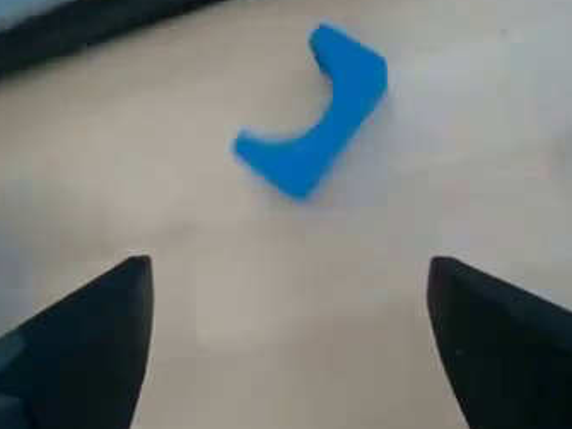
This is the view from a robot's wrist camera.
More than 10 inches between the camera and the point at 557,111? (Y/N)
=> N
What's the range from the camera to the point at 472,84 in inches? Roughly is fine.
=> The camera is 9 inches from the point at 472,84.
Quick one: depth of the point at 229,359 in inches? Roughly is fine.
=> 9 inches from the camera.
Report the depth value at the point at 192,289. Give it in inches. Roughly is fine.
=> Depth: 9 inches.
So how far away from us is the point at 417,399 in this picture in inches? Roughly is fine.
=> Roughly 8 inches.
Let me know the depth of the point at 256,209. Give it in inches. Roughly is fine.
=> That's 9 inches.
